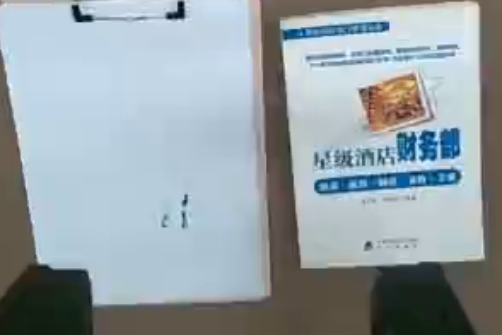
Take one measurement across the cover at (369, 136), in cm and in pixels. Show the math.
Real size ≈ 16.9 cm
Edge pixels: (291, 141), (481, 130)
Size in pixels = sqrt((481 - 291)^2 + (141 - 130)^2) = 190 px
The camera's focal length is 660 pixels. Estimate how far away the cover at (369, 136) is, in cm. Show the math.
Depth = focal length * real size / size in pixels = 660 * 16.9 / 190 = 58.7 cm
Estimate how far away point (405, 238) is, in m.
0.617
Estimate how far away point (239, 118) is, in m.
0.591
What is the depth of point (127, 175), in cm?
60.6
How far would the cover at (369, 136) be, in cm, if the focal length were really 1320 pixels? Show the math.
Depth = focal length * real size / size in pixels = 1320 * 16.9 / 190 = 117.4 cm
